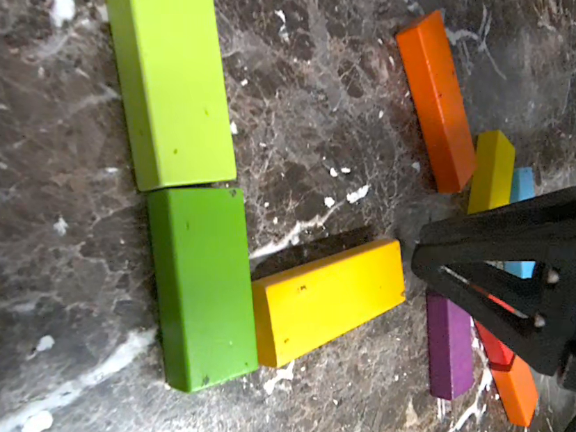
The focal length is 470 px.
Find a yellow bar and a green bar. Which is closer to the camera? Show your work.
Yellow bar: at (328, 296), depth ≈ 19.3 cm
Green bar: at (199, 226), depth ≈ 14.9 cm
Comparison: 14.9 < 19.3
Closer: green bar
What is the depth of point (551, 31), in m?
0.421
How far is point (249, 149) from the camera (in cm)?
18.1
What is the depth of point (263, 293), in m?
0.170
